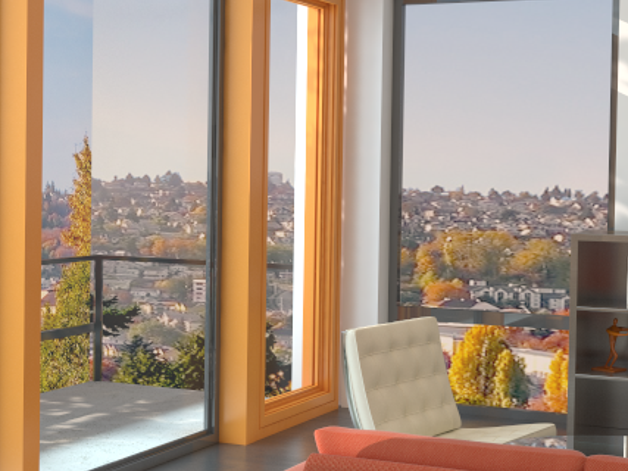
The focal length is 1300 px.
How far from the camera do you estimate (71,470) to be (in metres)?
5.87

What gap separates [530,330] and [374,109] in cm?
164

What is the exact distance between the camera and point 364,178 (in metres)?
8.08

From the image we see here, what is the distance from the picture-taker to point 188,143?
6725mm

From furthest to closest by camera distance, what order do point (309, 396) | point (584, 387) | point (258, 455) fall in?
point (309, 396) > point (584, 387) > point (258, 455)

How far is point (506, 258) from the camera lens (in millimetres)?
7944

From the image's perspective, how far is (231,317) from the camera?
23.0 ft

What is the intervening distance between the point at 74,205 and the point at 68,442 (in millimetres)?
1061

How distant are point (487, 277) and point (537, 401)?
0.80 meters

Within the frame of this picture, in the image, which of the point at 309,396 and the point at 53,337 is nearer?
the point at 53,337

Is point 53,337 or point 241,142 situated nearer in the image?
point 53,337

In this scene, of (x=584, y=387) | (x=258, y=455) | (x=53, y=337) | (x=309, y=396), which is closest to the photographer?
(x=53, y=337)

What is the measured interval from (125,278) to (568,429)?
8.39 feet

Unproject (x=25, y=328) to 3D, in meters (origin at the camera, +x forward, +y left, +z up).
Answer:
(5.20, 1.15, -0.37)

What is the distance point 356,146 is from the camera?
8.09 metres

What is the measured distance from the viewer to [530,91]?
7843 mm

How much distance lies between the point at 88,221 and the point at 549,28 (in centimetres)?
327

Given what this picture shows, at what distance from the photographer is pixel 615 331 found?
23.5 ft

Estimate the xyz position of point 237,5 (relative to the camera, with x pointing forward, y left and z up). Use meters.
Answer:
(6.93, 0.41, 1.23)

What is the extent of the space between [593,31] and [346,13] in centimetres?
153

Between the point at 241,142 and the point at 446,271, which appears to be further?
the point at 446,271

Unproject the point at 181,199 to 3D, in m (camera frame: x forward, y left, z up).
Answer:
(6.68, 0.68, 0.19)

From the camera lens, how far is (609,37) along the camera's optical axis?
301 inches
